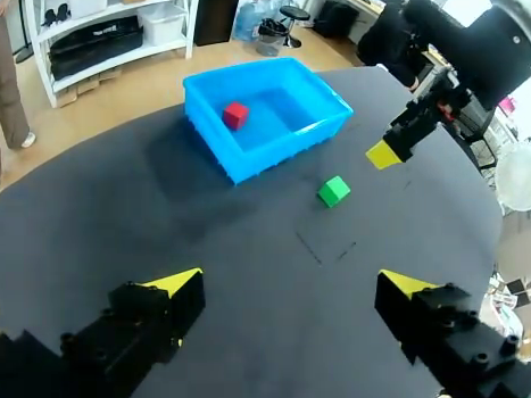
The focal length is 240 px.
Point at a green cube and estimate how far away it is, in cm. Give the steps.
Location: (333, 191)
Edges: (321, 202), (344, 182)
Size in the image = sqrt((344 - 321)^2 + (202 - 182)^2) = 30 px
Real size ≈ 4.5 cm
Depth = focal length * real size / size in the image = 240 * 4.5 / 30 = 36.0 cm
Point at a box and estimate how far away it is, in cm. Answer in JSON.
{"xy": [267, 118], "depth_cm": 39.9}
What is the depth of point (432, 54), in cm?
165.4
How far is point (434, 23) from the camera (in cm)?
12.3
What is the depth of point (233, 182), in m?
0.320
